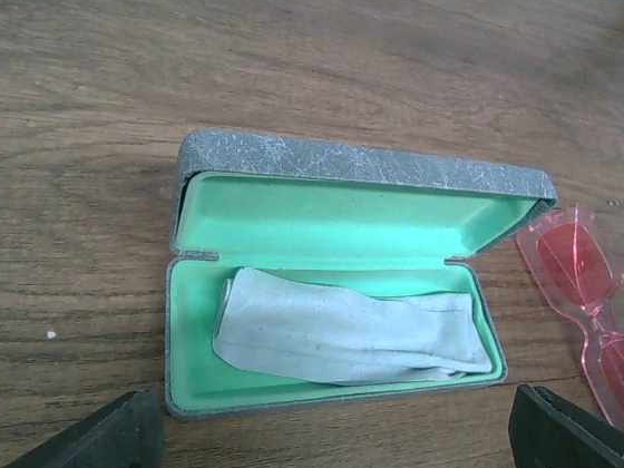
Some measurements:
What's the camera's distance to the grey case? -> Maybe 15.2 cm.
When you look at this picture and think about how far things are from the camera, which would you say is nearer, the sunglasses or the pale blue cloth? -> I'd say the pale blue cloth.
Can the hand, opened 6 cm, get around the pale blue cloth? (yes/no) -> Yes.
